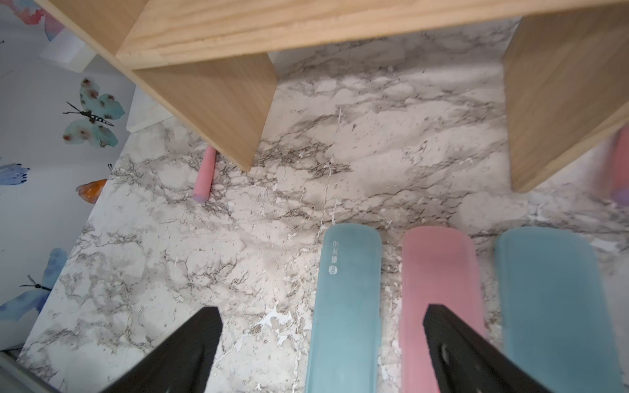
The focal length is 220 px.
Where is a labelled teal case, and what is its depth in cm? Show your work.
Position in the image: (346, 339)
Edge pixels: (314, 306), (379, 313)
Size in pixels = sqrt((379 - 314)**2 + (313 - 306)**2) = 65 px
True size ~ 7.4 cm
Depth = focal length * true size / size in pixels = 220 * 7.4 / 65 = 25.0 cm
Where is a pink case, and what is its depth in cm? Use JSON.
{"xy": [440, 264], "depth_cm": 24.2}
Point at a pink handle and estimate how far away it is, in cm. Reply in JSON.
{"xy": [206, 171], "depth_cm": 39.2}
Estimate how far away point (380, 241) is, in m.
0.27
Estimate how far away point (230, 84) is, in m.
0.32
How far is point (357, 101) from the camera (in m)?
0.37
